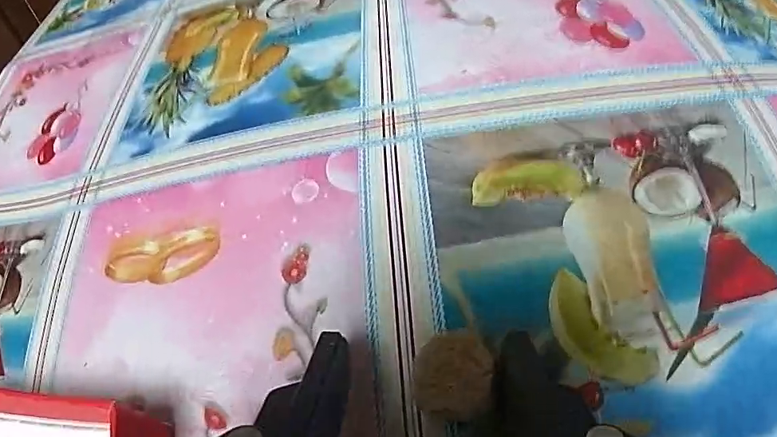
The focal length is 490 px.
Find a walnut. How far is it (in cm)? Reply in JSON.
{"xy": [454, 363], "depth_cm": 11.5}
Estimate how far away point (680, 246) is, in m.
0.137
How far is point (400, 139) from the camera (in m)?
0.175
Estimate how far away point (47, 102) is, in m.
0.233
